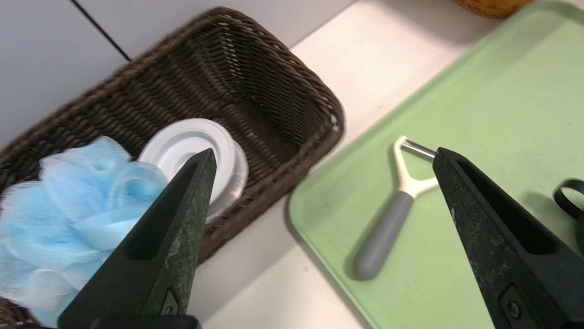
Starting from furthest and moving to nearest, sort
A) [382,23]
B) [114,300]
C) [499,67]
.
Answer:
[382,23], [499,67], [114,300]

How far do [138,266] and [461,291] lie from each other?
0.26 metres

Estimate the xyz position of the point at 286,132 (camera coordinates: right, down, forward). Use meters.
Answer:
(-0.006, -0.034, 0.335)

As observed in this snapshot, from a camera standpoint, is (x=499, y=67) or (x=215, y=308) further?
(x=499, y=67)

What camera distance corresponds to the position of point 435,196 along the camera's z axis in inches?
11.39

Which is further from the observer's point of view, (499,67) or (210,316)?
(499,67)

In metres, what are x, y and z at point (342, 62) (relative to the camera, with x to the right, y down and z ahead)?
(0.060, -0.121, 0.380)

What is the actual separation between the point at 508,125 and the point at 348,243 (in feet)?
0.63

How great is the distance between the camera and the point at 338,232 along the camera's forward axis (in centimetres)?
29.6

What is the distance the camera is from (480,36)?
353 mm

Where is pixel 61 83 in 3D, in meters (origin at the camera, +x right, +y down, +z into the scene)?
(-0.201, -0.070, 0.281)

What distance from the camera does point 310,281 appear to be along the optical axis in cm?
28.5

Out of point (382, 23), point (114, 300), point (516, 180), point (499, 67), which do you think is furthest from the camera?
point (382, 23)

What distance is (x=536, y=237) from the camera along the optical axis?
0.261 feet

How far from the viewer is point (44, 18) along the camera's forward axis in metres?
0.24

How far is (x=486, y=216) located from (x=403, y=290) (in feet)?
0.66

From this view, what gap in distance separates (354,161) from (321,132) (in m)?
0.10

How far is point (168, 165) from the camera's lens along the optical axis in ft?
1.06

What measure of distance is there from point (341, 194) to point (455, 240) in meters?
0.11

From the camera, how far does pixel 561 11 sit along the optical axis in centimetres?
33.2

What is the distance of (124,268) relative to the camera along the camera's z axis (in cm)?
7.1
